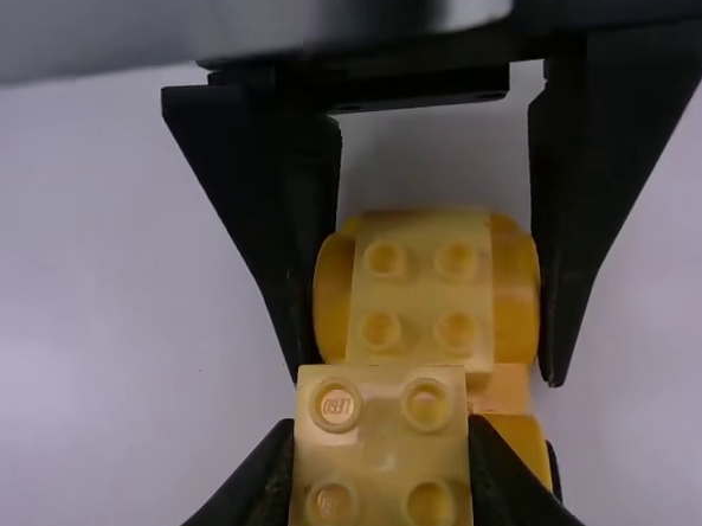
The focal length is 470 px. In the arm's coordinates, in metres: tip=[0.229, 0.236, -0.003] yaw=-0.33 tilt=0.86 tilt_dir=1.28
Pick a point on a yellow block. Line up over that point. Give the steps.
Yellow block: at (380, 476)
Going straight down, the gripper lands at: (383, 444)
Gap right in the image ≈ 0.001 m
Gap up in the image ≈ -0.006 m
Image right, in the arm's axes = (cos(yaw), sin(yaw)) = (cos(-0.33), sin(-0.33)) = (0.946, -0.324)
Image up, in the arm's axes = (-sin(yaw), cos(yaw)) = (0.324, 0.946)
Move = gap right * image right + gap up * image up = 0.001 * (0.946, -0.324) + (-0.006) * (0.324, 0.946) = (-0.001, -0.006) m
Target = tip + move = (0.229, 0.236) + (-0.001, -0.006) = (0.228, 0.230) m
Distance to move = sqrt((-0.001)^2 + (-0.006)^2) = 0.006 m
Already lined up (within 0.02 m)? 0.006 < 0.02, so yes
